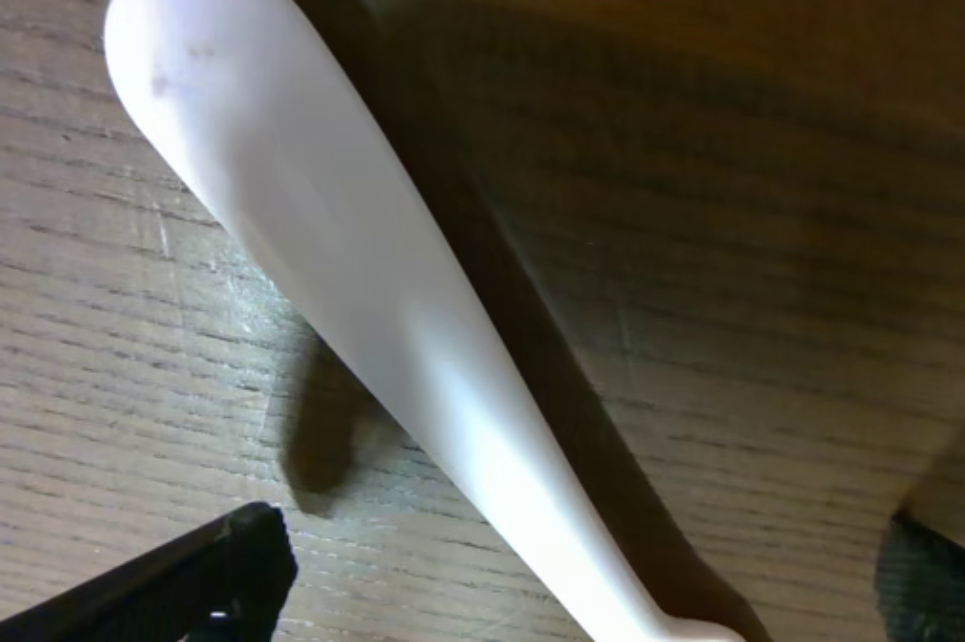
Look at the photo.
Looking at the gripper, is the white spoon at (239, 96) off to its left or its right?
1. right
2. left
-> 2
